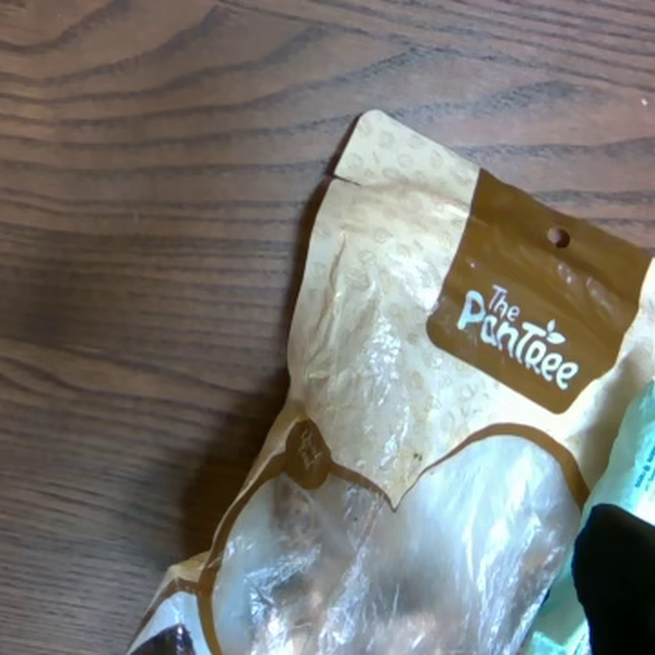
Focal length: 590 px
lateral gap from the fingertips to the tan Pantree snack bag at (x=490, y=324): right by 7.1 centimetres
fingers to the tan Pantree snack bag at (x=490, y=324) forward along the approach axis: 9.4 centimetres
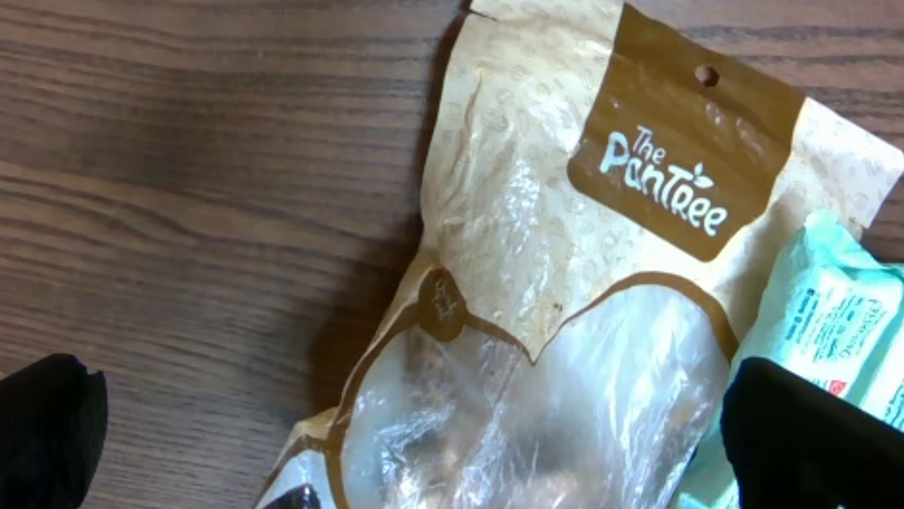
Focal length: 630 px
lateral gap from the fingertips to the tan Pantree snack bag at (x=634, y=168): right by 7.1 centimetres
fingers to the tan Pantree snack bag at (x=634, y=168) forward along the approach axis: 9.4 centimetres
